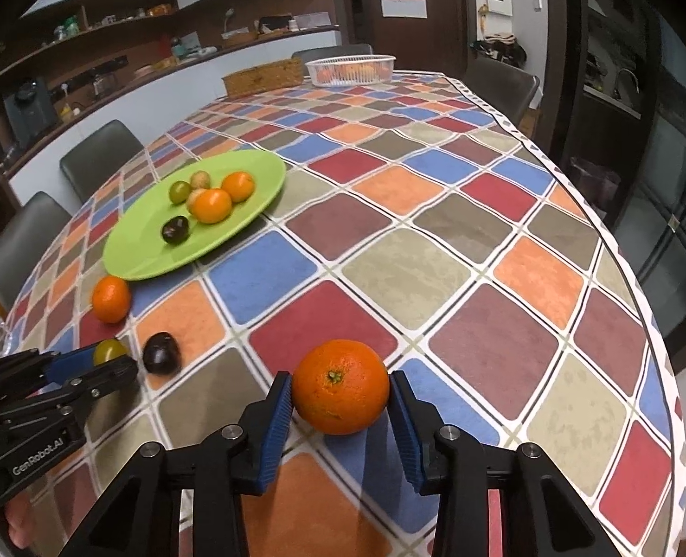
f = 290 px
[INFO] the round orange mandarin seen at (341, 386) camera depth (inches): 3.9
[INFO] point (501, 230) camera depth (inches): 8.4
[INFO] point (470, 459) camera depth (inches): 2.3
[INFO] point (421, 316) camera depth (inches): 6.6
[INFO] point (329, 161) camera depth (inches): 12.4
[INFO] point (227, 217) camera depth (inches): 9.9
